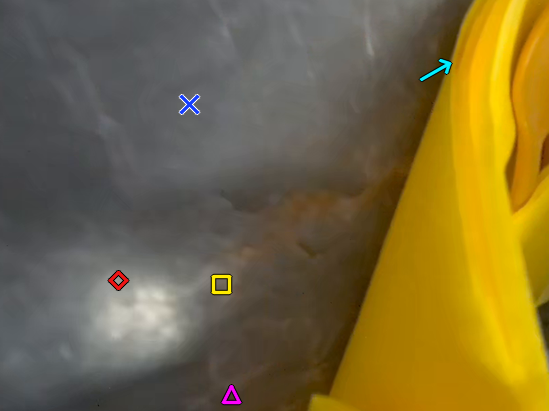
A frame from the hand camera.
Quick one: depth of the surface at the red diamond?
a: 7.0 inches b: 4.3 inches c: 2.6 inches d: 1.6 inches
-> c: 2.6 inches
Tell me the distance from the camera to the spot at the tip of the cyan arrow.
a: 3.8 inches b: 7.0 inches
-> a: 3.8 inches
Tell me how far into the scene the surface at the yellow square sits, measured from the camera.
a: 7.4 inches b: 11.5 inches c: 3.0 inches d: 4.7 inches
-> c: 3.0 inches
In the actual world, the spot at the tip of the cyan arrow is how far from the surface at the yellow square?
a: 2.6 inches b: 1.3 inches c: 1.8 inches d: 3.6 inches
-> a: 2.6 inches
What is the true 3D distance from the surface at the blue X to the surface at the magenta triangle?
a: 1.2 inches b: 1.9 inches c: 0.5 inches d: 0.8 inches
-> b: 1.9 inches
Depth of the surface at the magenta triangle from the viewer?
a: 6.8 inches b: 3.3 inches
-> b: 3.3 inches
